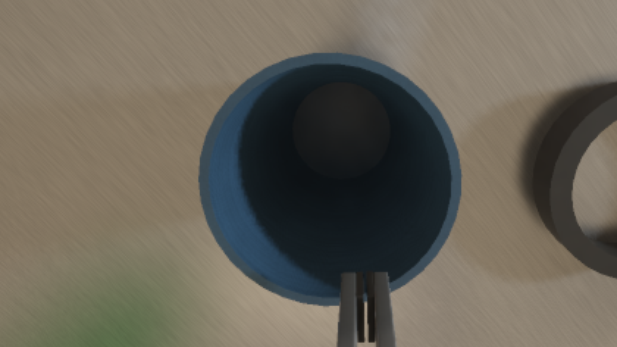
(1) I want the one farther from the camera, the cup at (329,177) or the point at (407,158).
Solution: the cup at (329,177)
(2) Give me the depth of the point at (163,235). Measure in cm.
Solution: approx. 27.3cm
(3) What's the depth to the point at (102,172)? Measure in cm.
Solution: approx. 26.7cm
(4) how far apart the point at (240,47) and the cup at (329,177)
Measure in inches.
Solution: approx. 3.0in
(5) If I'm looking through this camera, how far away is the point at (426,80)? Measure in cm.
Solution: approx. 23.9cm
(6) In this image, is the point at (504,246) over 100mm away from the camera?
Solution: yes
